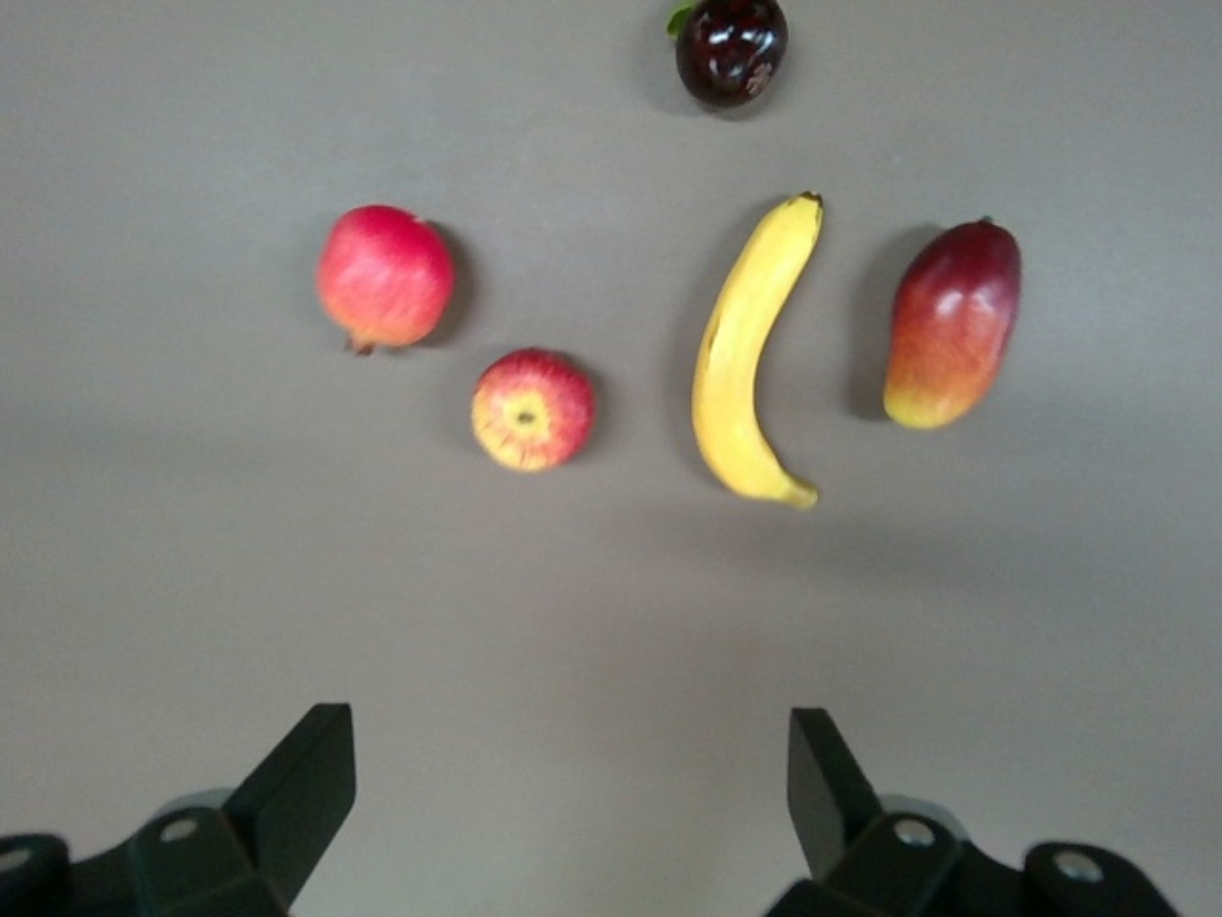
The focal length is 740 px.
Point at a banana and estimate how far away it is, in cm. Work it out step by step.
Position in the image: (736, 449)
Opposite edges: (754, 497), (758, 223)
Apparent size = sqrt((758 - 754)^2 + (497 - 223)^2) = 274 px
Physical size: about 16.5 cm
Depth = focal length * physical size / apparent size = 740 * 16.5 / 274 = 44.6 cm
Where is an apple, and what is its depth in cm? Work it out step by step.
Position in the image: (531, 405)
Opposite edges: (472, 409), (594, 409)
Apparent size = 594 - 472 = 122 px
Physical size: about 7.1 cm
Depth = focal length * physical size / apparent size = 740 * 7.1 / 122 = 43.1 cm
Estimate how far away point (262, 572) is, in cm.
52.5
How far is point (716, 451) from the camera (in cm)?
45.4
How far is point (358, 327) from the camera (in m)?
0.419
